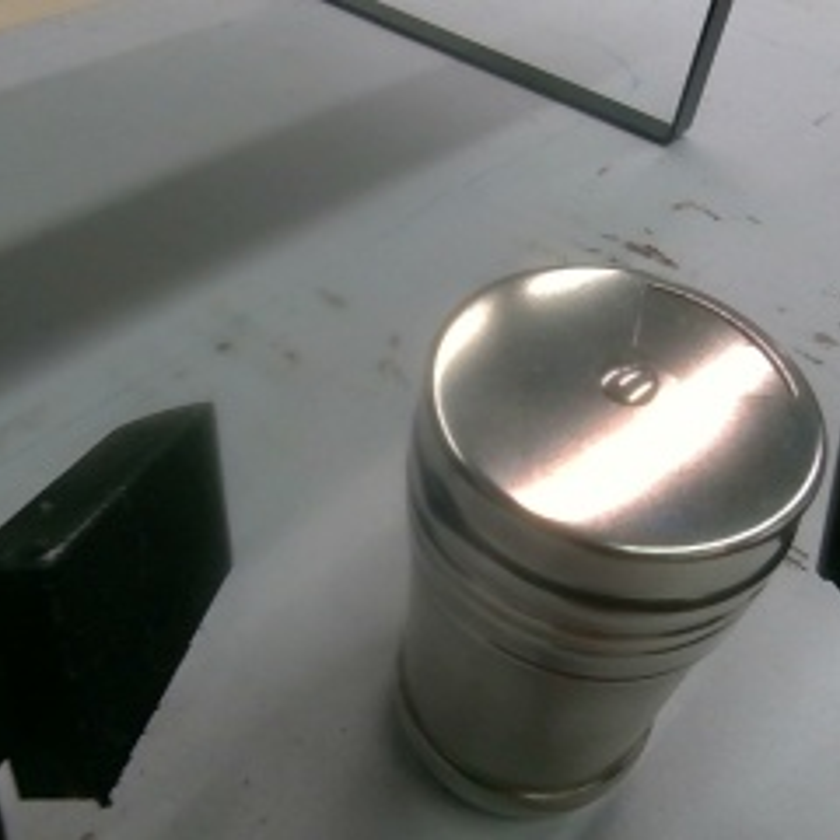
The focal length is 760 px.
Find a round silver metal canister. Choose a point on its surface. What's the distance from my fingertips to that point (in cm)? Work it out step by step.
Where the fingertips would meet: pixel (513, 471), depth ~ 11.4 cm
Round silver metal canister: pixel (614, 470), depth ~ 6.7 cm
Forward = object depth - fingertip depth = 6.7 - 11.4 = -4.7 cm
Right of the fingertips ~ 0.5 cm
Down from the fingertips ~ -0.3 cm
Total distance = sqrt(forward**2 + right**2 + down**2) = sqrt((-4.7)**2 + 0.5**2 + (-0.3)**2) = 4.7 cm
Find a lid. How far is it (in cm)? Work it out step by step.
Location: (624, 418)
Edges: (434, 351), (816, 479)
Span in pixels = sqrt((816 - 434)**2 + (479 - 351)**2) = 403 px
Actual span ~ 3.8 cm
Distance = focal length * actual span / span in pixels = 760 * 3.8 / 403 = 7.2 cm
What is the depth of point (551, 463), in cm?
6.7
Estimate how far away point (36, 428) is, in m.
0.167
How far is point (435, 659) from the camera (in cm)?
9.7
